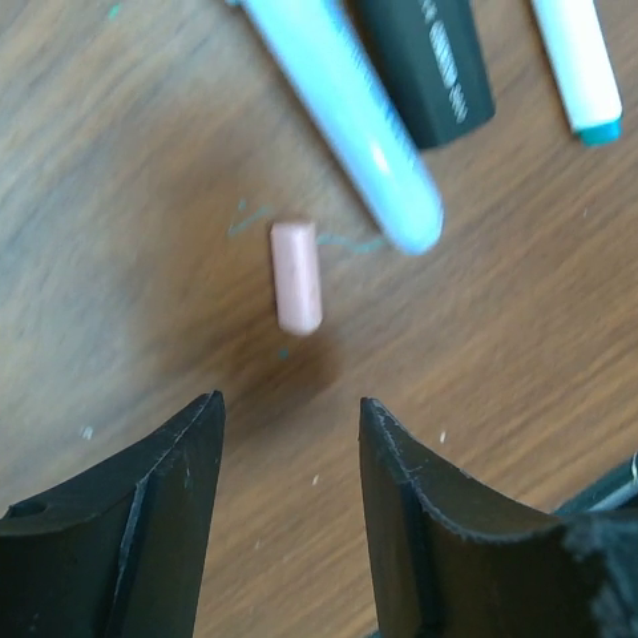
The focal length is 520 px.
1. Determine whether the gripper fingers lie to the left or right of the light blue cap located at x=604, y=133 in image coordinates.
left
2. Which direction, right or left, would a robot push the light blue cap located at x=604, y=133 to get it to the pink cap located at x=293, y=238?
left
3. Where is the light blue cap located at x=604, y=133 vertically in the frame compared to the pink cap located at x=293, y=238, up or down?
up
